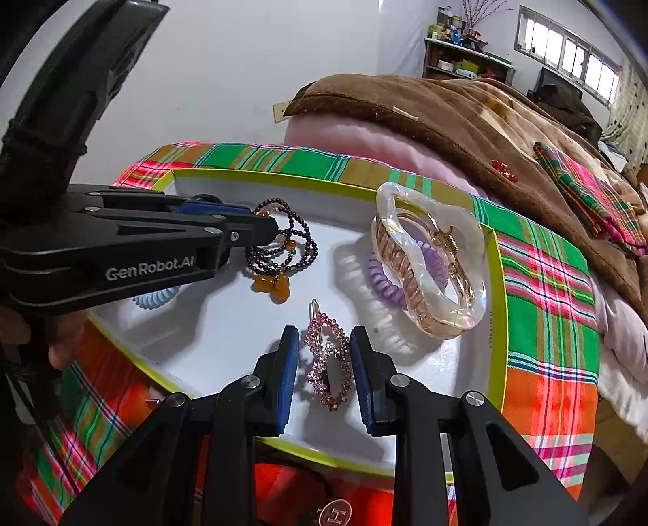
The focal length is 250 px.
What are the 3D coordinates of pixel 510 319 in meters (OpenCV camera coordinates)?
(0.128, 0.033, 0.132)

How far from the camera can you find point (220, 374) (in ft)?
0.401

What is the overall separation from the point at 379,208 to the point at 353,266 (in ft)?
0.149

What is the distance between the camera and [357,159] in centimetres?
23.0

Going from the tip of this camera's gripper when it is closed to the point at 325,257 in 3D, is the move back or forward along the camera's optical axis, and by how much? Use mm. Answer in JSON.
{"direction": "forward", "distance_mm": 36}

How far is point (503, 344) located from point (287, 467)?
0.124 m

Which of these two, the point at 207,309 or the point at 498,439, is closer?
the point at 498,439

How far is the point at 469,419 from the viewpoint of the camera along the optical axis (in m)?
0.055

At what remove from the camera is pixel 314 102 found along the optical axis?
1.117 ft

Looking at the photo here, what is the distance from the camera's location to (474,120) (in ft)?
1.130

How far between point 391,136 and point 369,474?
0.353 meters

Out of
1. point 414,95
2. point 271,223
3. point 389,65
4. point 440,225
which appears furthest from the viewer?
point 389,65

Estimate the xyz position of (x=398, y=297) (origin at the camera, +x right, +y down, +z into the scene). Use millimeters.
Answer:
(44, 15, 139)

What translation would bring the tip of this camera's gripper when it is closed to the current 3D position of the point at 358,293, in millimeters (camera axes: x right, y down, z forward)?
(21, -24, 19)

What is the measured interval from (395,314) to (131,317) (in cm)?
18.3

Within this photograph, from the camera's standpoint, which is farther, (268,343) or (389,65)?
(389,65)

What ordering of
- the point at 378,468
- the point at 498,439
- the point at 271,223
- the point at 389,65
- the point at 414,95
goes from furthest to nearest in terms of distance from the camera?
the point at 389,65, the point at 414,95, the point at 271,223, the point at 378,468, the point at 498,439

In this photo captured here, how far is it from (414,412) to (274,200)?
0.163 m

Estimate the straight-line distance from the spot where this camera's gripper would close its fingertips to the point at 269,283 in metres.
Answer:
0.051

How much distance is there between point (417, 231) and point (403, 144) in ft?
0.719

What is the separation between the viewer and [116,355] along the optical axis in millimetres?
125

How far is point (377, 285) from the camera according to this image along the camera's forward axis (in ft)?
0.481

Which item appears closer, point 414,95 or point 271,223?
point 271,223

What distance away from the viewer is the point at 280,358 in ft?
0.307

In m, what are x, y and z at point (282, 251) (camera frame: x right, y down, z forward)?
(-0.027, -0.014, 0.165)

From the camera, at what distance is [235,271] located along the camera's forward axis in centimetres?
16.1

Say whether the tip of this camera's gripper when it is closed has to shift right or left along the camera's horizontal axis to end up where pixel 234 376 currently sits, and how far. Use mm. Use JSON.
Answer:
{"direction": "left", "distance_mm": 49}
